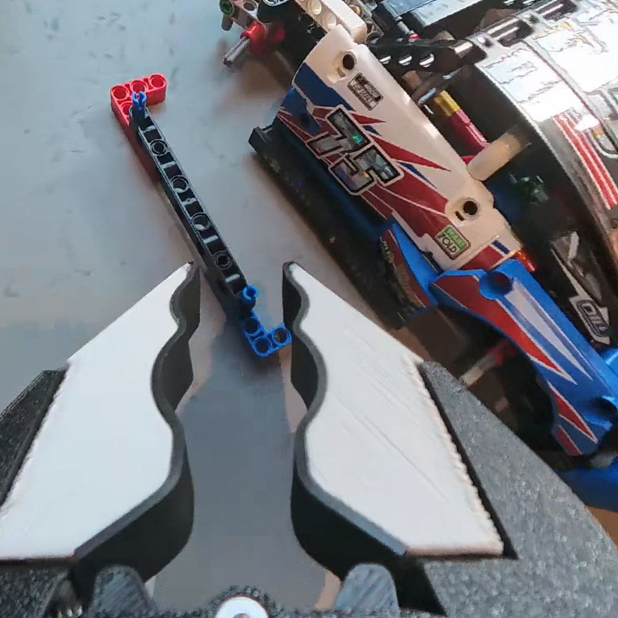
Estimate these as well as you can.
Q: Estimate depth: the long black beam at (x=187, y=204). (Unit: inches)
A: The depth at the long black beam at (x=187, y=204) is 6.8 inches.
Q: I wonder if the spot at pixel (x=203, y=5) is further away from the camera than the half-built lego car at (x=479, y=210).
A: Yes
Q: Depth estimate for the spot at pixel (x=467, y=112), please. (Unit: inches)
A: The spot at pixel (x=467, y=112) is at a depth of 6.5 inches.
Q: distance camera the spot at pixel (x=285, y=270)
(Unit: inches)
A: The spot at pixel (x=285, y=270) has a depth from the camera of 5.5 inches.
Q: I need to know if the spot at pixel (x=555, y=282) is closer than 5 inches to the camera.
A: No
